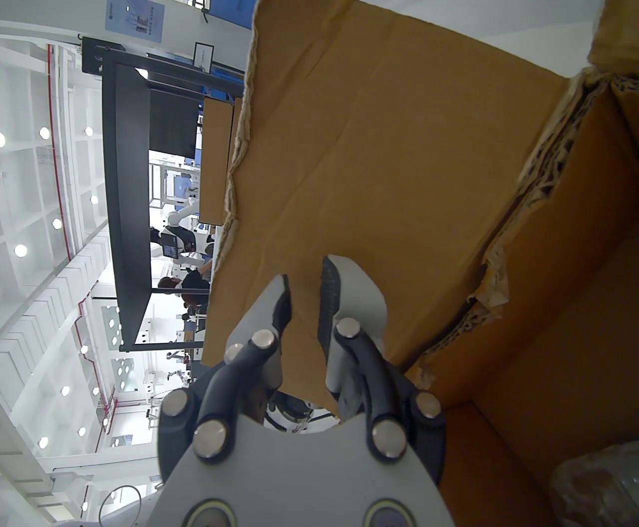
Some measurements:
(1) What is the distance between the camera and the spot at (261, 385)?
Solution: 3.0 in
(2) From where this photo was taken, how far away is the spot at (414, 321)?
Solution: 5.0 in
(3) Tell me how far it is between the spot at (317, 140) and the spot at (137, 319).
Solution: 37.7 in
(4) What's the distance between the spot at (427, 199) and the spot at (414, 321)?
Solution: 2.5 in
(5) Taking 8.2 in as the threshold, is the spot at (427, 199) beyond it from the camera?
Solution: no
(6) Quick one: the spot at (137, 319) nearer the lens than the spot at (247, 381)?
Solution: no
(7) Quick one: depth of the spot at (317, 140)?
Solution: 4.4 in
